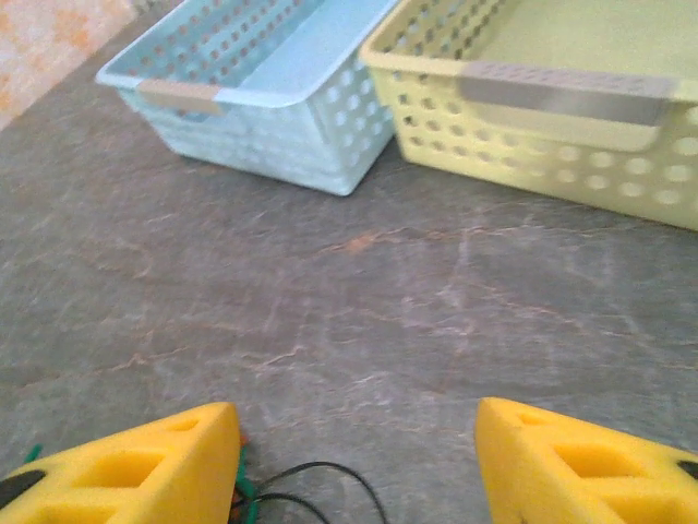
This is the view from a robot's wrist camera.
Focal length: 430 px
Need depth of the point at (61,152) from the camera.

44.6 cm

Which sits further from the lens, the point at (575,226) or the point at (581,404)?

The point at (575,226)

Which is more close to camera, the point at (314,413) or the point at (189,139)?

The point at (314,413)

Measure how far the point at (61,152) and the point at (189,139) are from each other.

22.2 cm

How far away from the viewer does the point at (79,263) sit?

32.5 cm

